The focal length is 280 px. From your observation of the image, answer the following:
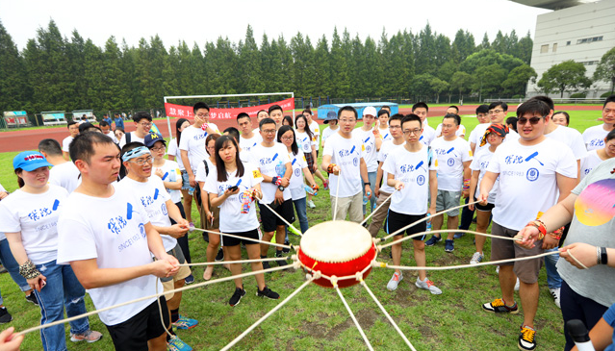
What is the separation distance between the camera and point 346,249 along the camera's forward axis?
1.94 meters

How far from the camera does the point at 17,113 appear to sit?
37.0m

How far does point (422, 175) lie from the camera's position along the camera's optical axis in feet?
12.5

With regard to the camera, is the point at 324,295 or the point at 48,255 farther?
the point at 324,295

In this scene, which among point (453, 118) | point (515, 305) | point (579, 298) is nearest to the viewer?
point (579, 298)

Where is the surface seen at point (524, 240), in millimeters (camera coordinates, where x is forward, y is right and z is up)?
(2123, 1675, -505)

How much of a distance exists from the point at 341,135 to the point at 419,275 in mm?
2491

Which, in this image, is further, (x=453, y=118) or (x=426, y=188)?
(x=453, y=118)

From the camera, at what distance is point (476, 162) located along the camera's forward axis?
4627 mm

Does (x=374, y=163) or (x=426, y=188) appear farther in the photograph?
(x=374, y=163)

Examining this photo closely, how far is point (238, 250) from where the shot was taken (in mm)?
3886

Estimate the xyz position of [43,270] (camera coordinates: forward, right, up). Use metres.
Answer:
(2.95, -2.70, -0.98)

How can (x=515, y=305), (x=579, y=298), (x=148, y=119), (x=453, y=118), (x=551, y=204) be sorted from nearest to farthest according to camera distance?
(x=579, y=298) < (x=551, y=204) < (x=515, y=305) < (x=453, y=118) < (x=148, y=119)

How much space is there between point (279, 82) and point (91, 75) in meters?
28.6

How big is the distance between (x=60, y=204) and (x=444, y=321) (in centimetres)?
460

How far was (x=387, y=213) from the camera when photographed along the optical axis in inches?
176

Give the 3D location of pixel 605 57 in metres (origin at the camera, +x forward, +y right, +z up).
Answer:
(42.18, 45.83, 18.16)

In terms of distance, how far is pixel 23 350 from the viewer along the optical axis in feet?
11.1

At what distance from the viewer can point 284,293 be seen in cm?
413

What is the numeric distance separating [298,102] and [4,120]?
37.0 metres

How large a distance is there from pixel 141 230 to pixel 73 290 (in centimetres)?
177

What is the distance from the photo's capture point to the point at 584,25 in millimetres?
50256

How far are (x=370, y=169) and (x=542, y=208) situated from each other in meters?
3.41
